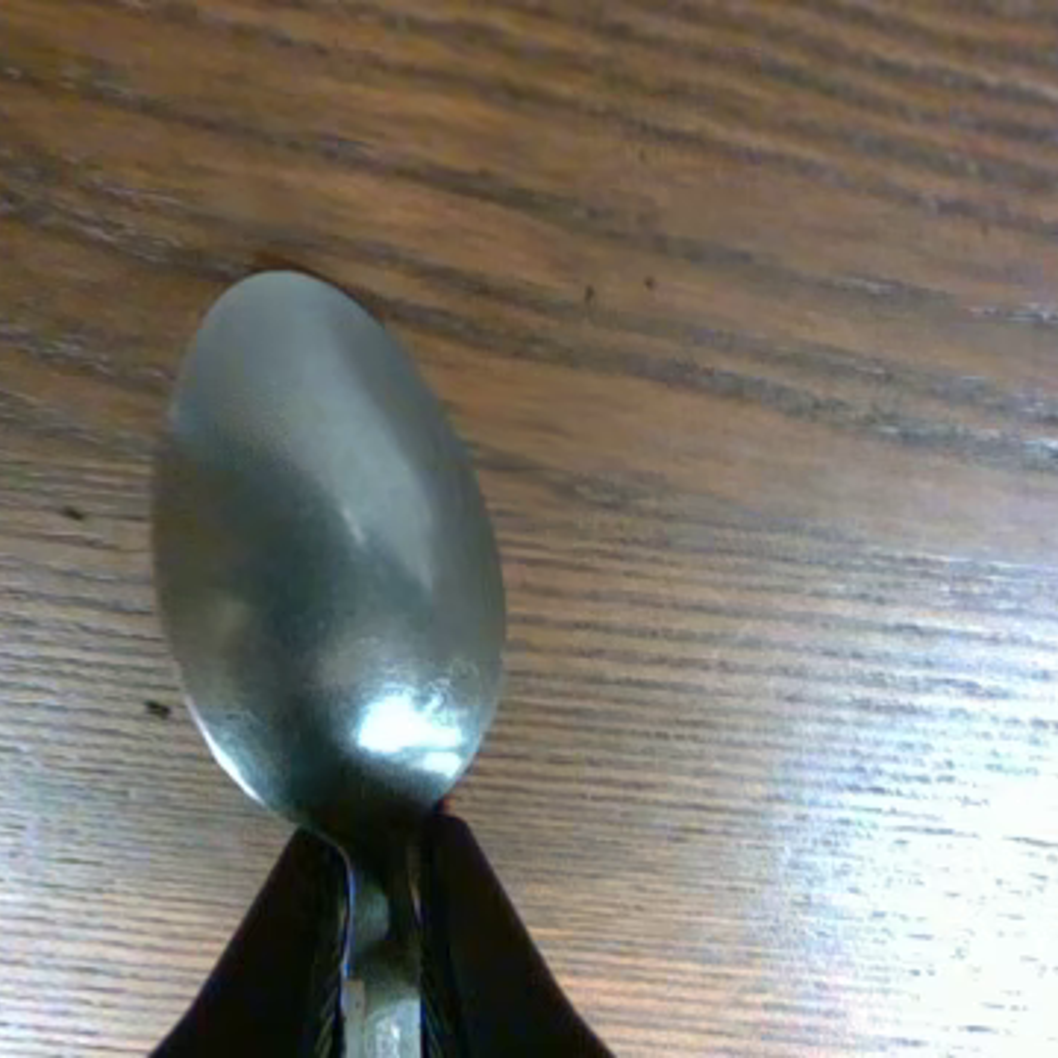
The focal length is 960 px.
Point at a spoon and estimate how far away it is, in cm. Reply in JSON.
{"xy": [330, 571], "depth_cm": 8.1}
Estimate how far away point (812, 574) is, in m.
0.085
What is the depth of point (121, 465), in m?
0.083
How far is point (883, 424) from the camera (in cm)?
8.0
